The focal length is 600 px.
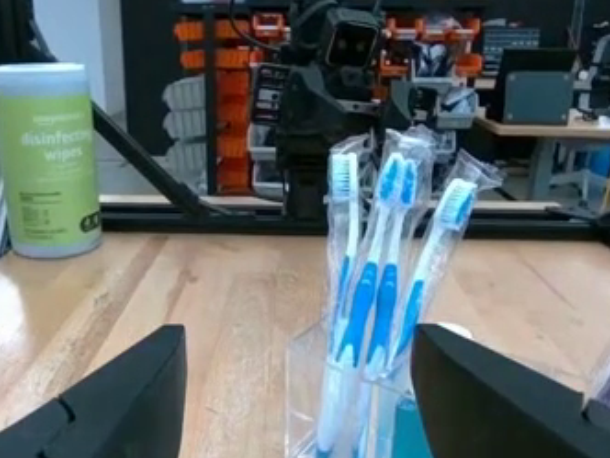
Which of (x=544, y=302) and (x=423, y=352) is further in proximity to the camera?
(x=544, y=302)

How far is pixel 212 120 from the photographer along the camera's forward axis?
2.685 meters

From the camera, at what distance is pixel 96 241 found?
0.686 metres

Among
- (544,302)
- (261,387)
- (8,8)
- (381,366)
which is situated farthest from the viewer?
(8,8)

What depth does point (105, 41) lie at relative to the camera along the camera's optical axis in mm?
5099

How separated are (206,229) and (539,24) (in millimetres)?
4644

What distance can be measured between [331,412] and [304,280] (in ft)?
0.946

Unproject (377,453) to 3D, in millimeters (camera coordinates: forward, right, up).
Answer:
(318, 38, -120)

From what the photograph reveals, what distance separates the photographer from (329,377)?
0.340 m

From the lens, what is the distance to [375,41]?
1.867 ft

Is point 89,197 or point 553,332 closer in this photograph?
point 553,332

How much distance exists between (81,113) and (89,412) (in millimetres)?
627

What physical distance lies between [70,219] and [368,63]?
1.194 feet

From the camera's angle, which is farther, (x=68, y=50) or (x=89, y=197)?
(x=68, y=50)

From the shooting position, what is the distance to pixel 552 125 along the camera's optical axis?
2.250 meters

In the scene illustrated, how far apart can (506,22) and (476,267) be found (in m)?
4.534

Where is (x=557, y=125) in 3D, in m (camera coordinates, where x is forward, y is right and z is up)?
(2.249, 0.905, 0.371)

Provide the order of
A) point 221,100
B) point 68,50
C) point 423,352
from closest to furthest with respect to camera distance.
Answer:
point 423,352
point 221,100
point 68,50

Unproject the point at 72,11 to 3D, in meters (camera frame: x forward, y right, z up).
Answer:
(5.141, -2.087, 1.948)

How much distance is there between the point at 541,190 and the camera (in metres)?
2.553

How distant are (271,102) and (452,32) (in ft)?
5.986

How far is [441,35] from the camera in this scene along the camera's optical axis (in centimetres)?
219.4

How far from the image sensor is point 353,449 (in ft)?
1.068
